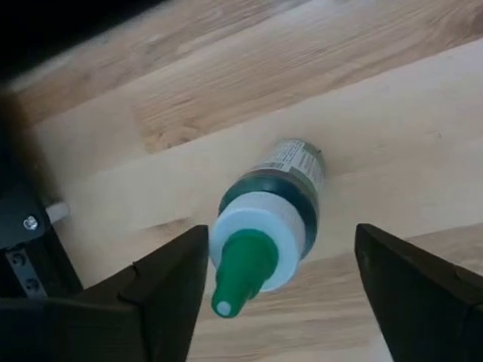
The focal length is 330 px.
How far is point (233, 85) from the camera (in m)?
0.18
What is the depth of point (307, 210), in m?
0.12
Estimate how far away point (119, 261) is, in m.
0.25
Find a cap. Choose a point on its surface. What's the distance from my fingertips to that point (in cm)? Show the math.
Where the fingertips would meet: pixel (285, 241), depth ≈ 11.0 cm
Cap: pixel (249, 252), depth ≈ 9.2 cm
Ahead = object depth − fingertip depth = 9.2 − 11.0 = -1.8 cm
Right of the fingertips ≈ -1.2 cm
Down from the fingertips ≈ 0.0 cm
Distance = √(ahead² + right² + down²) = √((-1.8)² + (-1.2)² + 0.0²) = 2.2 cm
